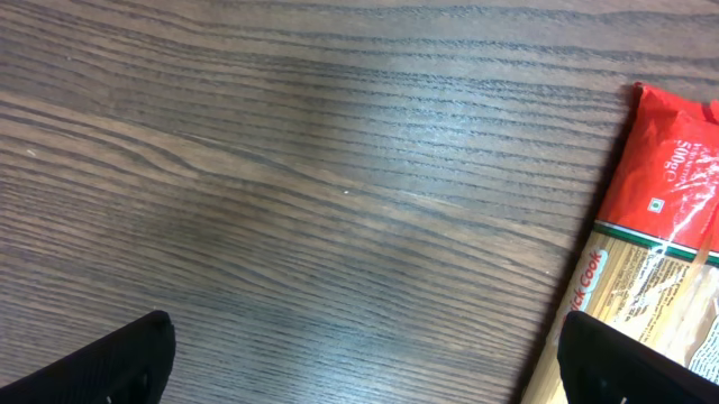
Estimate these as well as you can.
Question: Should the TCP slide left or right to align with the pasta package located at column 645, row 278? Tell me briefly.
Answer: Going by the photo, right.

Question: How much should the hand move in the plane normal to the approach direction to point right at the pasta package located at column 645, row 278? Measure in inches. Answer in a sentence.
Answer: Move the gripper 5.2 inches right and 1.3 inches down.

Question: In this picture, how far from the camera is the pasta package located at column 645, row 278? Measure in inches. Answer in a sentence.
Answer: The depth is 6.5 inches.

